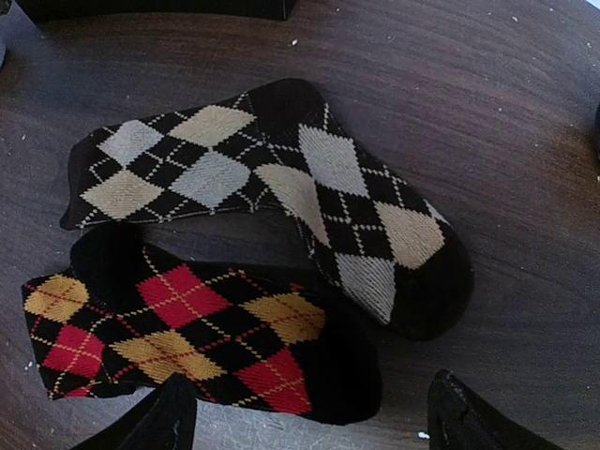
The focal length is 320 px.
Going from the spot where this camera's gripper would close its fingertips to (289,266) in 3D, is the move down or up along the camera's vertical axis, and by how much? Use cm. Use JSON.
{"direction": "up", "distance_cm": 3.1}

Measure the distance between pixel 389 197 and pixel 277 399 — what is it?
0.408 ft

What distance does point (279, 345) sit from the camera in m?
0.153

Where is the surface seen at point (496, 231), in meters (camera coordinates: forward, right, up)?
(0.172, 0.119, -0.005)

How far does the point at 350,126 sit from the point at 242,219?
87 mm

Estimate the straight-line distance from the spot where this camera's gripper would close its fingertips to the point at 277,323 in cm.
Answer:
6.8

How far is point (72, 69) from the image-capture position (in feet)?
0.710

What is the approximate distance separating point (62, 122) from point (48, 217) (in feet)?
0.271

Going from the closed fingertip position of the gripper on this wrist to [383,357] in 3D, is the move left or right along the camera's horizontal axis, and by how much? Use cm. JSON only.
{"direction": "right", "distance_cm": 4.1}

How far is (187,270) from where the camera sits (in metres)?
0.167

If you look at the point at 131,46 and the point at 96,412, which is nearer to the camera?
the point at 96,412

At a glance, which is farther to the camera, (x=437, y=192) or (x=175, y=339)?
(x=437, y=192)

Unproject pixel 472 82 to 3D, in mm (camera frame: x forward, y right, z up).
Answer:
(200, 126, 106)

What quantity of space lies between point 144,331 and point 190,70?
0.180 meters

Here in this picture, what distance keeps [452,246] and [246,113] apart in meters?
0.144

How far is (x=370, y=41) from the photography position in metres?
0.209

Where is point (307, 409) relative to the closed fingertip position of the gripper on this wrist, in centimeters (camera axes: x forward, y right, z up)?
(5.1, 0.0, -4.0)

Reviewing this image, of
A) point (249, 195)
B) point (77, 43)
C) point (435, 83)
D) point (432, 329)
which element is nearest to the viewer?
point (432, 329)

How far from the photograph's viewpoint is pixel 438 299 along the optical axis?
14.8 cm

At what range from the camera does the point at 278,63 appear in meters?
0.205

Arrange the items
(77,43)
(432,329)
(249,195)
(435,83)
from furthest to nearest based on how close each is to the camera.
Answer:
1. (77,43)
2. (435,83)
3. (249,195)
4. (432,329)

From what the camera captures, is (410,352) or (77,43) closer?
(410,352)

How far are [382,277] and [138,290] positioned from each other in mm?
136

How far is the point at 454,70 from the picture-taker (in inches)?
7.96

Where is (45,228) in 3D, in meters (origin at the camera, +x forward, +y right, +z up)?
(0.180, -0.191, -0.004)

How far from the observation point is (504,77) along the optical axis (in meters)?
0.202

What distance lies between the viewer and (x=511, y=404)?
5.72 inches
